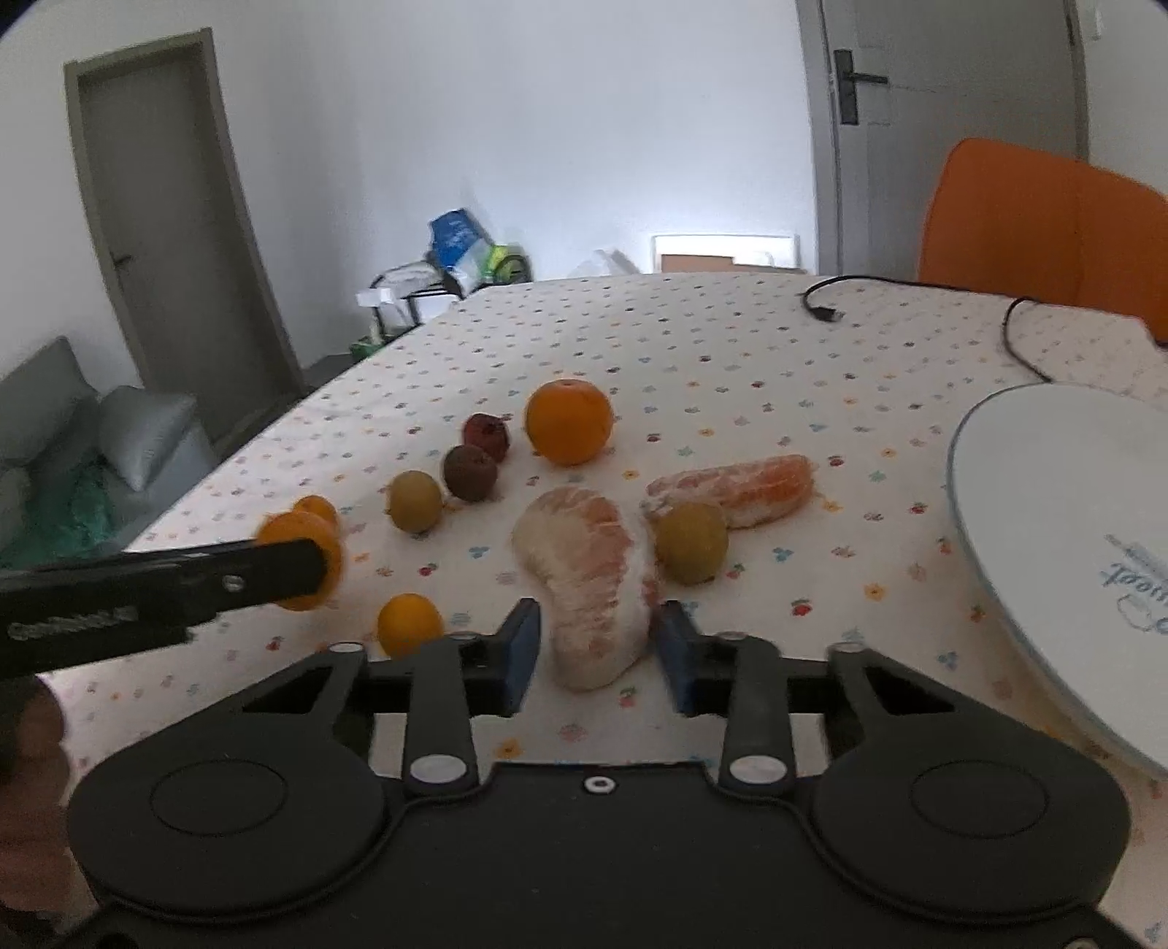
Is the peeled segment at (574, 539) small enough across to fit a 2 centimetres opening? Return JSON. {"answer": false}
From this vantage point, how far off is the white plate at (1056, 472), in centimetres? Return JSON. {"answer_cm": 17.5}
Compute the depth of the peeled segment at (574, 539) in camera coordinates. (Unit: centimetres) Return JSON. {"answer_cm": 19.1}
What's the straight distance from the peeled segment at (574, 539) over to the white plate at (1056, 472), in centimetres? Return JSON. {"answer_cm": 20.7}
